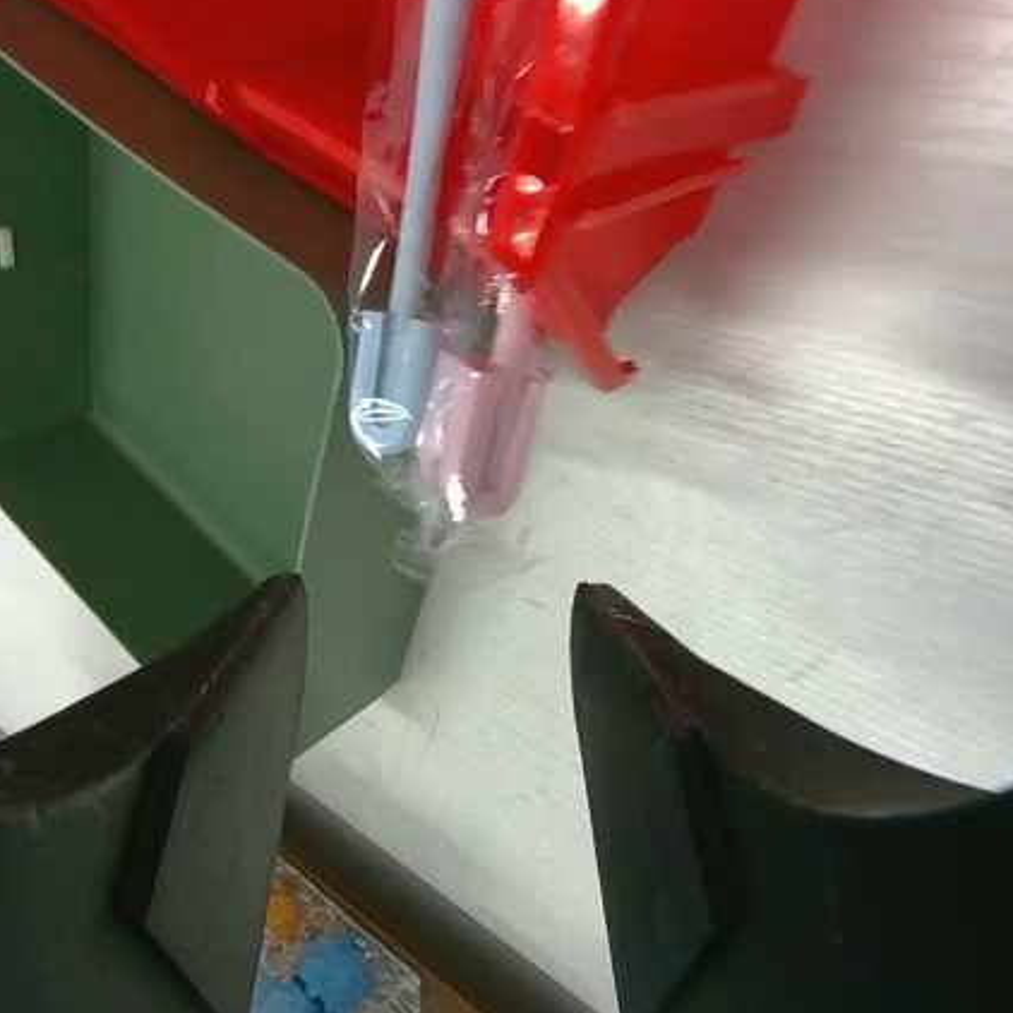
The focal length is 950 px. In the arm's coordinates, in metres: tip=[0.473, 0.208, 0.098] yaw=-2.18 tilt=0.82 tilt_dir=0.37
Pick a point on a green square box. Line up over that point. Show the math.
Green square box: at (130, 284)
Going straight down, the gripper lands at: (709, 434)
Gap right in the picture ≈ -0.237 m
Gap up in the picture ≈ -0.005 m, ignoring height (the point only appears above the landing spot because of the viewpoint)
Picture right, in the arm's axes = (cos(yaw), sin(yaw)) = (cos(-2.18), sin(-2.18)) = (-0.572, -0.820)
Picture up, in the arm's axes = (-sin(yaw), cos(yaw)) = (0.820, -0.572)
Move = gap right × picture right + gap up × picture up = -0.237 × (-0.572, -0.820) + (-0.005) × (0.820, -0.572) = (0.131, 0.197) m
New position = tip + move = (0.473, 0.208) + (0.131, 0.197) = (0.604, 0.405) m
Distance to move = √(0.131² + 0.197²) = 0.237 m
Lined up already (within 0.02 m)? 0.237 ≥ 0.02, so no
